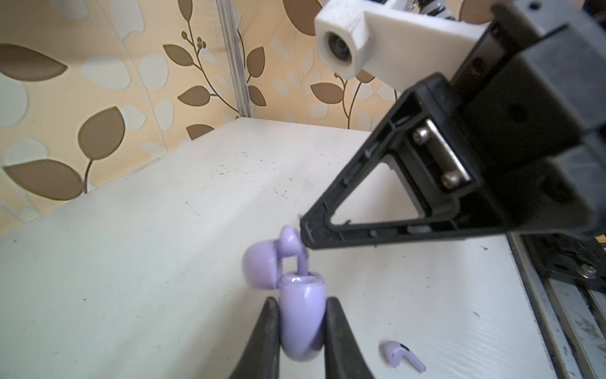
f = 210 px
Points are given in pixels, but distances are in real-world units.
<question>Please estimate how far pixel (112, 294) lies from pixel (408, 80). Reply in plain English.</question>
<answer>They're about 357 mm apart.</answer>
<question>distance from camera to pixel (521, 56)? Reply in plain English.</question>
<answer>That's 60 mm.</answer>
<question>Which sits closer to the camera, pixel (176, 326) or pixel (408, 80), in this frame? Reply in plain English.</question>
<answer>Pixel (408, 80), I think.</answer>
<question>Tell me how far into the scene pixel (336, 347) sits, measured from the camera. Reply in plain English.</question>
<answer>Looks like 67 mm.</answer>
<question>I'd like to know the distance between pixel (336, 347) and pixel (176, 356). Reply in plain English.</question>
<answer>206 mm</answer>
<question>Can you tell me which is farther away, pixel (112, 294) or pixel (176, 356)? Reply in plain English.</question>
<answer>I think pixel (112, 294).</answer>
<question>Quick one: depth of pixel (55, 57)? Reply in plain English.</question>
<answer>379 mm.</answer>
